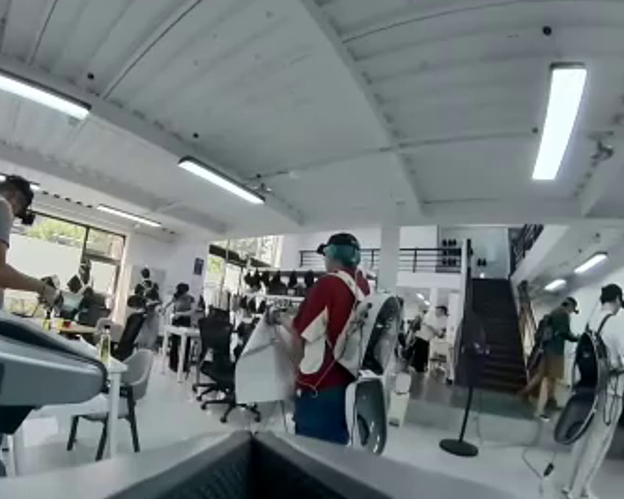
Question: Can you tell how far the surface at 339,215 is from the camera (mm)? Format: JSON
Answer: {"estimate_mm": 4492}

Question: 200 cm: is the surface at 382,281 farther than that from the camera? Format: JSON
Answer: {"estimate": true}

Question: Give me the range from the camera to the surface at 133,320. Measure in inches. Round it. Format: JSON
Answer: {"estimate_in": 87}

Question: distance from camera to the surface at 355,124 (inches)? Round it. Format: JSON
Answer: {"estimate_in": 99}

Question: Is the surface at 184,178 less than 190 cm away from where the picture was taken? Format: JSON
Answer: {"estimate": false}

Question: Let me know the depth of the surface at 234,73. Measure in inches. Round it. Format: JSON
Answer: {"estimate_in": 77}

